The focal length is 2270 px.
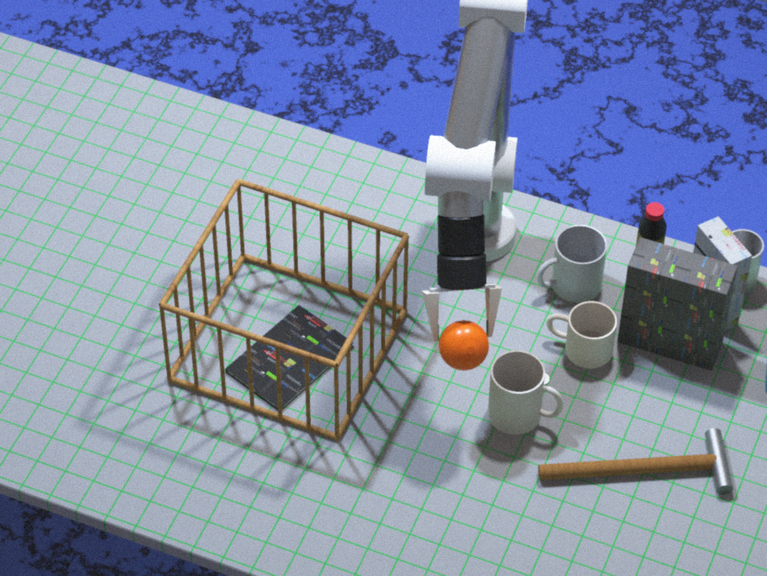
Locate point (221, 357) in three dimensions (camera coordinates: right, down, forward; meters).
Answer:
(-0.256, 0.110, 3.602)

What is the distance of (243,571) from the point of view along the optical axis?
3490mm

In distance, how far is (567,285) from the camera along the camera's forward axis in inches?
149.71

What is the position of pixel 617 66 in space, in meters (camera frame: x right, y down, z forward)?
(0.551, -0.521, 5.339)

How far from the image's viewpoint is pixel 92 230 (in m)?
3.924

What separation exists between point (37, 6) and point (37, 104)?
1.398 meters

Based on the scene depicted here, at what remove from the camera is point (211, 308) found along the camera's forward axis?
12.472 feet

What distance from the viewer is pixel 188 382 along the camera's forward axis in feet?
12.146

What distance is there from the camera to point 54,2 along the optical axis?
5.461 metres

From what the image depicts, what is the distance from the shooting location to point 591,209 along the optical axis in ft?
16.583

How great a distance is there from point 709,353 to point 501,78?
0.601 meters

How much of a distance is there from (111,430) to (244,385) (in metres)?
0.228

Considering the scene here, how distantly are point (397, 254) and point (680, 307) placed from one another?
46.3 centimetres

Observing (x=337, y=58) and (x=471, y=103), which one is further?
(x=337, y=58)

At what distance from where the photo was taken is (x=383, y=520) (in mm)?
3550

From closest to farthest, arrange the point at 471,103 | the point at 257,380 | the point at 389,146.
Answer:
the point at 471,103, the point at 257,380, the point at 389,146

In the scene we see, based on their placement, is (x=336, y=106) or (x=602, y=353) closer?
(x=602, y=353)
